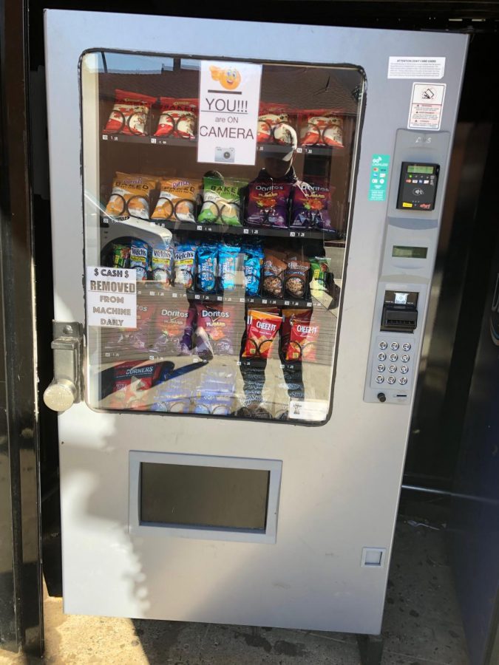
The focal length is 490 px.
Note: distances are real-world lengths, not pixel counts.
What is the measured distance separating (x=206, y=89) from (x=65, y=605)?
1.82 meters

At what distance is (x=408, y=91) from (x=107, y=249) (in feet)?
3.44

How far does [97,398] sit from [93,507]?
386 mm

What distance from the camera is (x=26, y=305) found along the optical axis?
155 centimetres

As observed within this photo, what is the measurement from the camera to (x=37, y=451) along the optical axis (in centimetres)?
166

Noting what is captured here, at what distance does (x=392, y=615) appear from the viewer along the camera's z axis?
2.05 m

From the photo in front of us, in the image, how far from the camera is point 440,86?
135 centimetres

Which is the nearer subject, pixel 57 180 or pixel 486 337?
pixel 57 180

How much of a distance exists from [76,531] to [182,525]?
0.37 m

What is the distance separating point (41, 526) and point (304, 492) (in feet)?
3.06

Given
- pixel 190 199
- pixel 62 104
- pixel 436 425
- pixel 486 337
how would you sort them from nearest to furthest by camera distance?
pixel 62 104
pixel 190 199
pixel 486 337
pixel 436 425

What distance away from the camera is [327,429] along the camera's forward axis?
1.61 m

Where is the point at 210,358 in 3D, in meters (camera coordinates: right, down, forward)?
(-0.15, 0.10, 1.87)

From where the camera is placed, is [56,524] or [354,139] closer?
[354,139]

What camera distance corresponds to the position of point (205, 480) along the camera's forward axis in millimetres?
1686

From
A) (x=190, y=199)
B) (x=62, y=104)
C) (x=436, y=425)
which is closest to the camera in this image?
(x=62, y=104)

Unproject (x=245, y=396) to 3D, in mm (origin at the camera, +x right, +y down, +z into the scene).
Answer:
(-14, 236, 1803)

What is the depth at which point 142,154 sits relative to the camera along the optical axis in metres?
1.71

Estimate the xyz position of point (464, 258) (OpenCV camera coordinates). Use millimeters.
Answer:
(1003, -343, 2275)

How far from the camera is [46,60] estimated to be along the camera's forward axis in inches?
54.1

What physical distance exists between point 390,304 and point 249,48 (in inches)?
33.0

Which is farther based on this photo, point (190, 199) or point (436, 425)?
point (436, 425)

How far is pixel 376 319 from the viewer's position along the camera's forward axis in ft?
4.96
